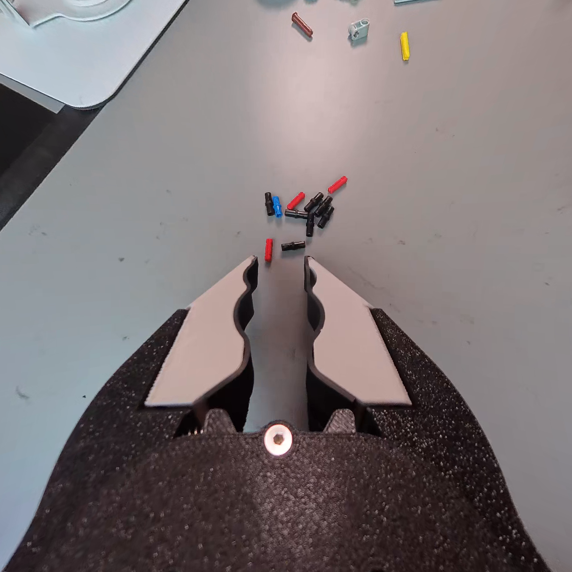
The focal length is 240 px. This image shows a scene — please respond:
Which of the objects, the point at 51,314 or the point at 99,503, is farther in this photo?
the point at 51,314

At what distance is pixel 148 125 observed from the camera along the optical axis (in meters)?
0.193

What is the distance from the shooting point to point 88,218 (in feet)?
0.589

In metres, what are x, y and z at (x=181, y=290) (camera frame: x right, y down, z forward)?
(-0.071, 0.003, 0.164)

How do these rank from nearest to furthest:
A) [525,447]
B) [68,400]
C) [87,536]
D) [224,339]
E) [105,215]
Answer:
[87,536], [224,339], [525,447], [68,400], [105,215]

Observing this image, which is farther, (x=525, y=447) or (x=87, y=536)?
(x=525, y=447)

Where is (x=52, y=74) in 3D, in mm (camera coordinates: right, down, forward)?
(-198, -180, 204)

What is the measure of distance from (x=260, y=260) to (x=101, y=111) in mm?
188

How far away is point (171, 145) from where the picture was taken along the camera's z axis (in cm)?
18.8

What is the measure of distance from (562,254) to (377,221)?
11.5 cm

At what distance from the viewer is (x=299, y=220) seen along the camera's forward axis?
0.553 ft

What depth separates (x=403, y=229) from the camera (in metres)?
0.162

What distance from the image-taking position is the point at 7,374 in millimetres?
159

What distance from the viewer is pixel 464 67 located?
184mm

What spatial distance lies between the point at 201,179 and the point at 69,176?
0.349 feet

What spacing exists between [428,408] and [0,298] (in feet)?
0.867

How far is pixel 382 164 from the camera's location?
0.173m

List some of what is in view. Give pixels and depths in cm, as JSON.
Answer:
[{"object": "yellow pin", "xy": [404, 46], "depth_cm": 18.6}, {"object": "brown pin", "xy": [301, 24], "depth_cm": 19.6}, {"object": "grey connector", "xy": [358, 29], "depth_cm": 18.8}, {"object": "pale mat", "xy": [71, 55], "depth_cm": 20.7}, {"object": "grey table", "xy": [433, 185], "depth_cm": 16.7}]
